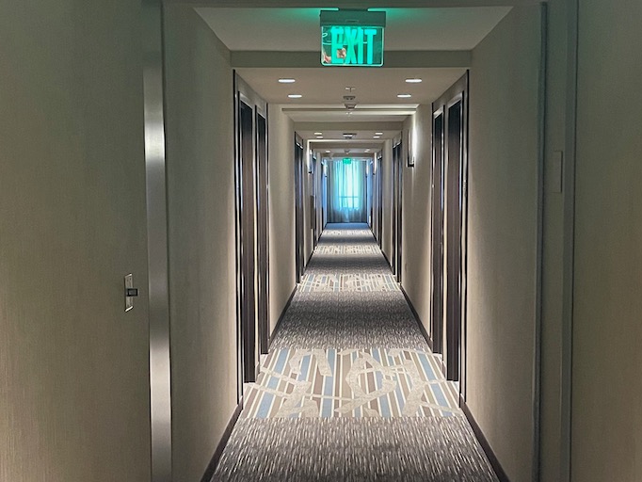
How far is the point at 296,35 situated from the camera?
16.7 feet

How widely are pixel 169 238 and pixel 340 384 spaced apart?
3.37 meters

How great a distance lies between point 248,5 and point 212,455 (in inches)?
101

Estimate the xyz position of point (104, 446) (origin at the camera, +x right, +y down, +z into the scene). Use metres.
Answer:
(-0.67, 0.64, 2.67)

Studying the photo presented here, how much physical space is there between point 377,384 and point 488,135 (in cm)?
247

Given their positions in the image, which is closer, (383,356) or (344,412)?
(344,412)

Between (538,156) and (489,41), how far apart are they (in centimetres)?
165

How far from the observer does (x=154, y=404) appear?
3.28m

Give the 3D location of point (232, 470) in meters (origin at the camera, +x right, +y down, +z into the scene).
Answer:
(-0.49, 1.28, 4.76)

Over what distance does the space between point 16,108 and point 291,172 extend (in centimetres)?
953

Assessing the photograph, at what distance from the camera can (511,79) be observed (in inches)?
169

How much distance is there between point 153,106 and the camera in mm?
3296

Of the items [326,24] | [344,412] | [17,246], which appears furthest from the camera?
[344,412]

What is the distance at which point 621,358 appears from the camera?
2.61 meters

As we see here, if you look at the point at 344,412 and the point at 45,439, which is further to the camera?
the point at 344,412

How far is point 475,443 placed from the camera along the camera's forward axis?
17.0ft

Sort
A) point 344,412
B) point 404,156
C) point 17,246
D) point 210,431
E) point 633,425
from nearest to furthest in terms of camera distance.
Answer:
point 17,246 < point 633,425 < point 210,431 < point 344,412 < point 404,156

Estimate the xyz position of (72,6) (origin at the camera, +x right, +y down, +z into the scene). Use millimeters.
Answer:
(-675, -638, 2397)

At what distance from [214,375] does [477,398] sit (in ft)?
5.45

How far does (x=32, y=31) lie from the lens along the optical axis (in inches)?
83.0

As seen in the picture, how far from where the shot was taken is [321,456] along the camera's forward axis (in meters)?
4.97

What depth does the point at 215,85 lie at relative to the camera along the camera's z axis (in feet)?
16.8

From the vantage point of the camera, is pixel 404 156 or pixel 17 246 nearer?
pixel 17 246
